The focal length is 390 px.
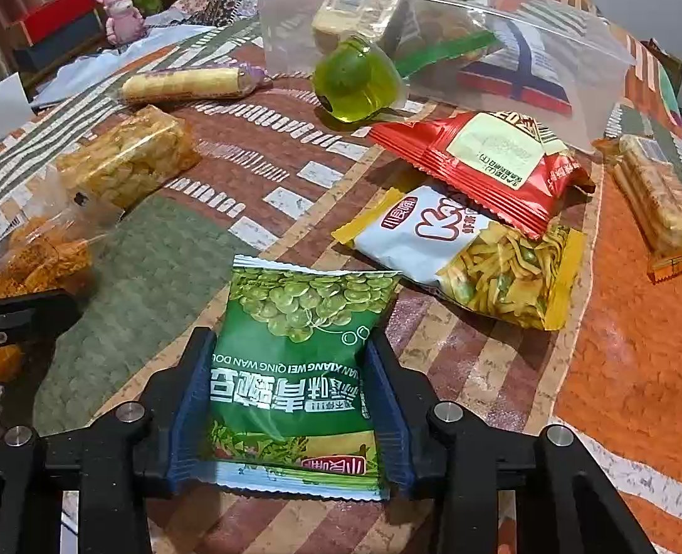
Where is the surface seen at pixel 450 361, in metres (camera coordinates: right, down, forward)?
(0.034, 0.026, 0.116)

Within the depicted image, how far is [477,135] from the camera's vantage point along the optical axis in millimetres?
142

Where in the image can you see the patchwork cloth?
(641, 331)

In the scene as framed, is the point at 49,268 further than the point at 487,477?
Yes

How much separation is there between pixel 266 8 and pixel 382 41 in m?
0.086

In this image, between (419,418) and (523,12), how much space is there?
0.450 metres

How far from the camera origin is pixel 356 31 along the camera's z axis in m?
0.215

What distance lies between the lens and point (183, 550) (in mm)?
85

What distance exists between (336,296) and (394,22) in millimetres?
188

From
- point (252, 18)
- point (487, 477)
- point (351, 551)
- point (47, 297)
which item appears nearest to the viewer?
point (487, 477)

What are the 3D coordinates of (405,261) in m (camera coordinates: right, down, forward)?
(0.022, -0.005, 0.134)

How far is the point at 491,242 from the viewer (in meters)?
0.124

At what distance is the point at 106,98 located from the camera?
26.9 centimetres

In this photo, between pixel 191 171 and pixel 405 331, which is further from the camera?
pixel 191 171

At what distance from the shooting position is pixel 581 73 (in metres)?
0.170

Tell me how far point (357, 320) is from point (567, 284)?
0.073 metres

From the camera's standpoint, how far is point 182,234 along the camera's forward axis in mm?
158

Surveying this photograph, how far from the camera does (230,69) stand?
0.761ft
